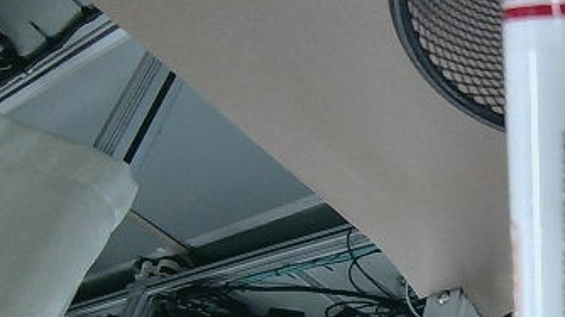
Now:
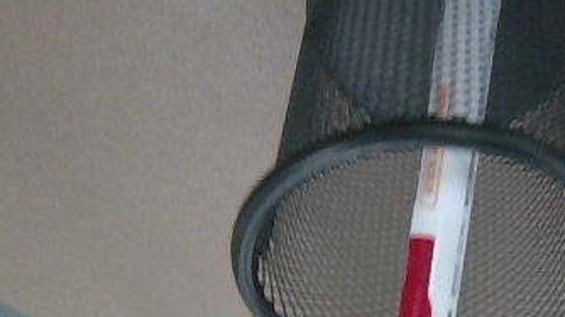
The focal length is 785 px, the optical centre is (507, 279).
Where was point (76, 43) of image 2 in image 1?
out of view
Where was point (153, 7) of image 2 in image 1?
out of view
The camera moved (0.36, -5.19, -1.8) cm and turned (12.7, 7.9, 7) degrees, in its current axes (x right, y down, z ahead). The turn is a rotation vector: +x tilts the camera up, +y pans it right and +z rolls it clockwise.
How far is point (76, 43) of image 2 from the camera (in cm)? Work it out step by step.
Same point in image 1: out of view, so can't triangulate
Depth ≈ 25.6 cm
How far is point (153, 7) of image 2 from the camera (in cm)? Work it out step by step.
Same point in image 1: out of view, so can't triangulate
Depth ≈ 24.7 cm
